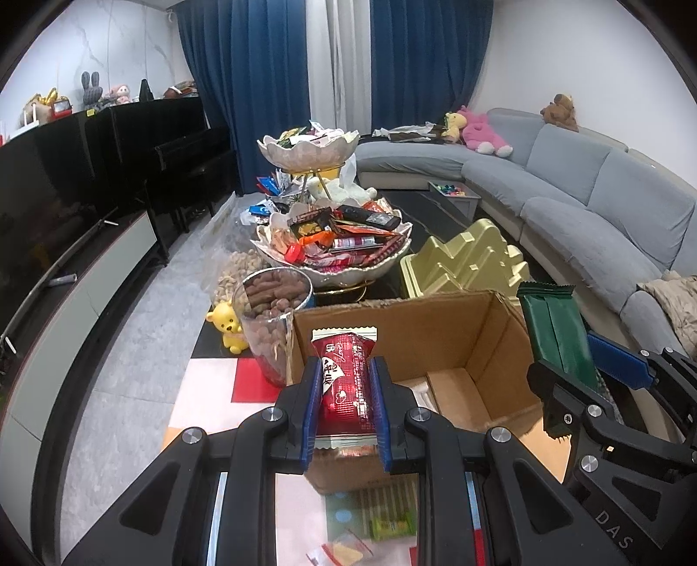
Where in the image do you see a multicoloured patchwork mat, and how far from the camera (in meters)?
(209, 400), 0.337 meters

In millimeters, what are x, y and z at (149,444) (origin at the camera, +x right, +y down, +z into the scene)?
(-653, 493, 608)

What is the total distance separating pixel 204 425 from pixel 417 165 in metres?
1.820

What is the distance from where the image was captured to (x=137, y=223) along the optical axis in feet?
3.614

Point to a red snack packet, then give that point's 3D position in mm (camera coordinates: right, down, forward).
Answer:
(346,379), at (0, 35, 109)

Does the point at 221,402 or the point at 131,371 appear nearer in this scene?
the point at 221,402

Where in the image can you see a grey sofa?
[601,191]

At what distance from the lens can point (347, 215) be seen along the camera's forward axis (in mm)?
518

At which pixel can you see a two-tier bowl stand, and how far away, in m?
(335, 244), 0.419 m

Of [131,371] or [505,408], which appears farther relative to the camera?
[131,371]

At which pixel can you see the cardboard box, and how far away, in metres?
(440, 348), 0.317 metres

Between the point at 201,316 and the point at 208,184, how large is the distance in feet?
3.590

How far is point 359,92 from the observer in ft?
6.289

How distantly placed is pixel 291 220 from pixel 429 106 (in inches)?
94.04

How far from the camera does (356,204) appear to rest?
0.568 m

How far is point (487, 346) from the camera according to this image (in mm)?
301

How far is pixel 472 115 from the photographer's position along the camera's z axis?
188.5 cm

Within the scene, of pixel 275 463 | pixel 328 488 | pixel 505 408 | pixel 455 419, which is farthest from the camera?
pixel 455 419

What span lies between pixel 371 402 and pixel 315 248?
356 mm

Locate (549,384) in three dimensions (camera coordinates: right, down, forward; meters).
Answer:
(0.095, 0.042, 0.094)

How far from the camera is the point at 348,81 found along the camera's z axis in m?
1.837

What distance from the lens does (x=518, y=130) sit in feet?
5.132
